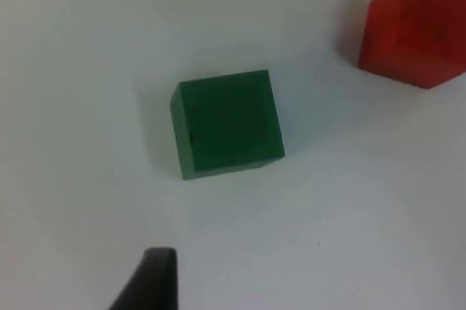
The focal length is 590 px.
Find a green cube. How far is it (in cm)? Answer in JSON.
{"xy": [227, 123], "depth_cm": 31.0}
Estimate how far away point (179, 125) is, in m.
0.331
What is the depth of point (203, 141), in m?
0.307
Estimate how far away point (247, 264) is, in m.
0.343
